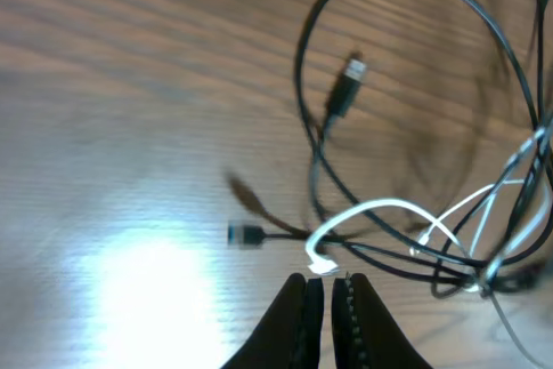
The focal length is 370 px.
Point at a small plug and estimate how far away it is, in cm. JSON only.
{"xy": [347, 83], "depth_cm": 26.4}
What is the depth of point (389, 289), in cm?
33.4
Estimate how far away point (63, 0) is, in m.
0.19
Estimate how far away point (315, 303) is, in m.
0.08
